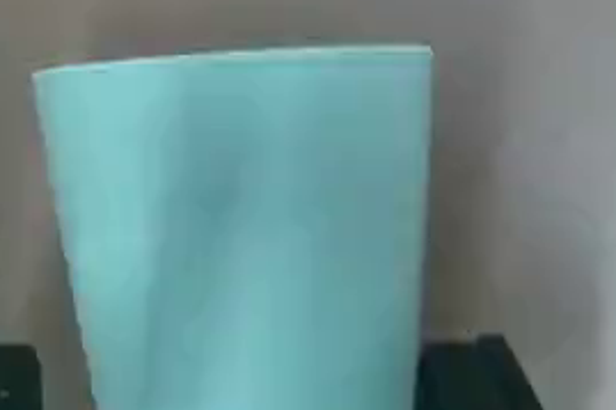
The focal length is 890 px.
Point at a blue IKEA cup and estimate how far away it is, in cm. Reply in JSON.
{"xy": [241, 188], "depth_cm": 14.0}
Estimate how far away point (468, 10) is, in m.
0.203
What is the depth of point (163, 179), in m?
0.141
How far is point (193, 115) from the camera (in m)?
0.138
